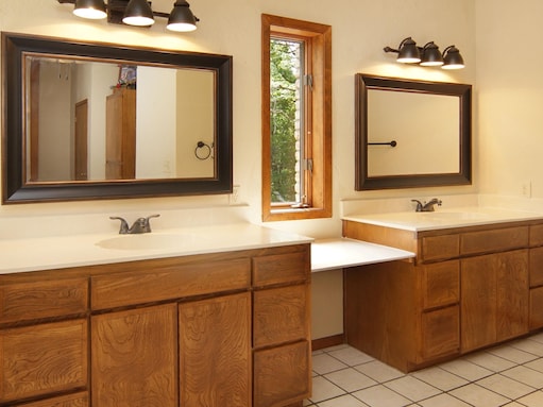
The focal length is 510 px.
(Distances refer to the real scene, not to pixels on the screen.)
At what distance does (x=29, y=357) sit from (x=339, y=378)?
1.65 m

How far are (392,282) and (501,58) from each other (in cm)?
195

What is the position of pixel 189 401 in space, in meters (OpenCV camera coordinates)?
(-0.33, 0.81, 2.09)

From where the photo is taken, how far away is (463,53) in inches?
150

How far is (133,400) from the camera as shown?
1.98 metres

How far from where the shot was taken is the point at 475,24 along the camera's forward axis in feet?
12.7

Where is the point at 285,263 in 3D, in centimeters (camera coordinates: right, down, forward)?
(6, 27, 230)

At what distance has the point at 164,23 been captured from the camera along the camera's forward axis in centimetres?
263

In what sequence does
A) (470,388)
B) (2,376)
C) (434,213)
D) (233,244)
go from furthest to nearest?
(434,213) → (470,388) → (233,244) → (2,376)

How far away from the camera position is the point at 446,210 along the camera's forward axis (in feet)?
11.8

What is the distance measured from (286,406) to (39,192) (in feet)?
4.94

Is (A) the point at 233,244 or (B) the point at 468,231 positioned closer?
(A) the point at 233,244

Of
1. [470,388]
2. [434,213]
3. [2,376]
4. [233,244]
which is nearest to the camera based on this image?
[2,376]

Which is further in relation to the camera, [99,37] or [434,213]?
[434,213]

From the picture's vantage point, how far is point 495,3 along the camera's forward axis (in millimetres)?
3714

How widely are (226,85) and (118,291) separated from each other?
133 centimetres

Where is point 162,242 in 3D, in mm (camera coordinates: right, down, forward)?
(-533, 192, 2496)

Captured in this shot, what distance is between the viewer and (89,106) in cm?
247

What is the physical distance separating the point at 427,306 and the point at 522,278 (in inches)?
34.0

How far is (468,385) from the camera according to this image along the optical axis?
2714 mm

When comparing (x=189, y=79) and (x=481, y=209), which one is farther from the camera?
(x=481, y=209)

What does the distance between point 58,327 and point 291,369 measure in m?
1.05

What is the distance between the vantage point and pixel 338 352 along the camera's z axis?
320cm
